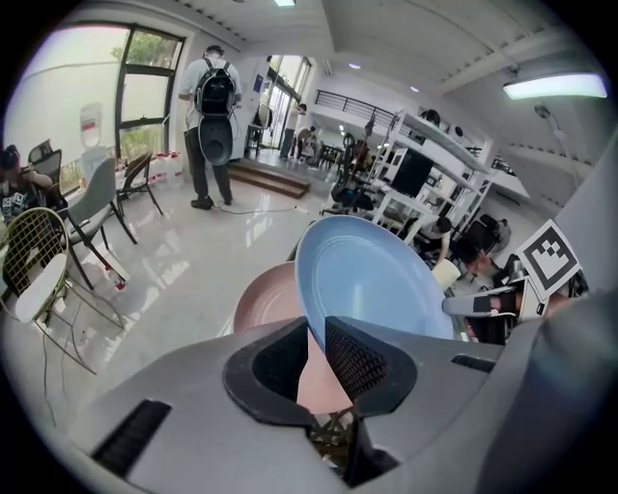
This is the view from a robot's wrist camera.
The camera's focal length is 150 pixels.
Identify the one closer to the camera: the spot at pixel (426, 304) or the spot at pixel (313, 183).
The spot at pixel (426, 304)
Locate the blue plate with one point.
(373, 280)
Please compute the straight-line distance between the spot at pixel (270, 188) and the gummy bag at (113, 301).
The camera can't see the gummy bag from here.
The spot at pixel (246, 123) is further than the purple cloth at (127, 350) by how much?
I don't see the purple cloth anywhere in the frame.
